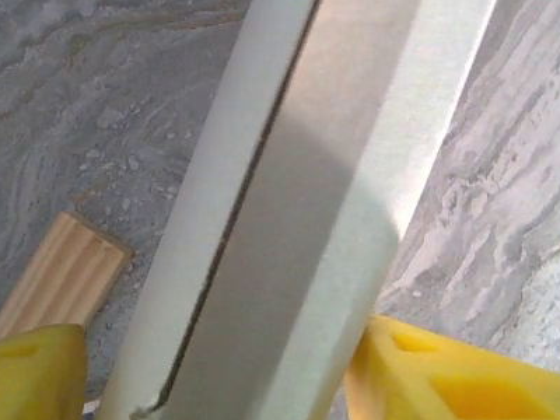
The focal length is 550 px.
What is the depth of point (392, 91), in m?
0.07
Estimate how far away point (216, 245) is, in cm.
7.3
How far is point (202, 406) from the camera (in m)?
0.07
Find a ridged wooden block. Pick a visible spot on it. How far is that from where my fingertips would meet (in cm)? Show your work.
Where the fingertips would meet: at (210, 351), depth ~ 9.3 cm
Ridged wooden block: at (70, 276), depth ~ 20.0 cm
Ahead = object depth - fingertip depth = 20.0 - 9.3 = 10.7 cm
Right of the fingertips ~ -4.9 cm
Down from the fingertips ~ 1.3 cm
Distance = sqrt(ahead**2 + right**2 + down**2) = sqrt(10.7**2 + (-4.9)**2 + 1.3**2) = 11.8 cm
